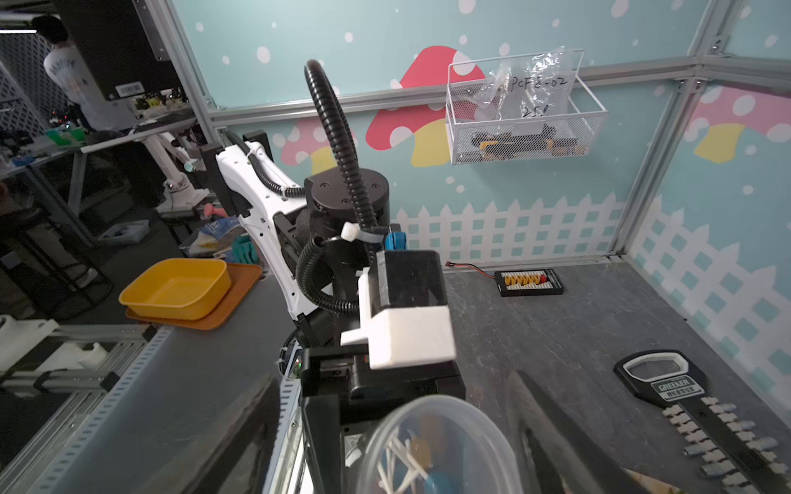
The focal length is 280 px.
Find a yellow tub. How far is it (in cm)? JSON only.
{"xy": [179, 289], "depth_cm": 79.4}
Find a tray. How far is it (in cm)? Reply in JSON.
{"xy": [243, 273], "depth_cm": 83.1}
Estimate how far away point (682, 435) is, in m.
0.43
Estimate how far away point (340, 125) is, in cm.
13.9
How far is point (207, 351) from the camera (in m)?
0.64
